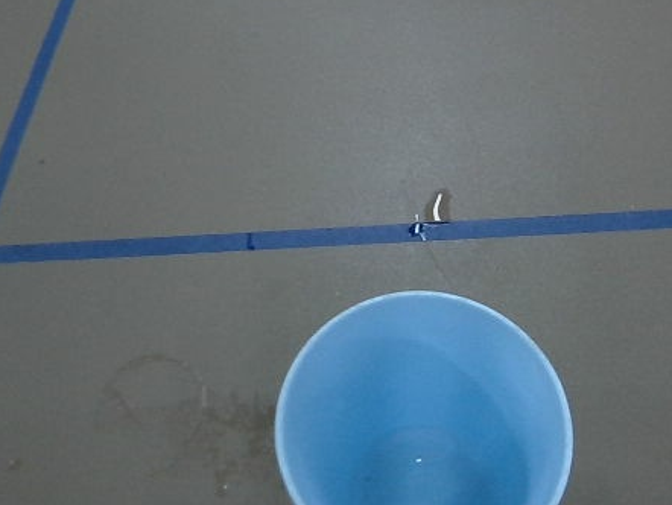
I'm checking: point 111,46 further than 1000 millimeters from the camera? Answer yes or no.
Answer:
No.
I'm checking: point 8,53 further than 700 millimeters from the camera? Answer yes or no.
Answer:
No.
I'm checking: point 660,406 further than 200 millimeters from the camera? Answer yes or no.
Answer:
Yes.
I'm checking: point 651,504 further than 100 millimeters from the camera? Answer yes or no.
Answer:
Yes.
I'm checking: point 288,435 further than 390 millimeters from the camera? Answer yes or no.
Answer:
No.
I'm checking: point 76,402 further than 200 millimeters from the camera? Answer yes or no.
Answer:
Yes.
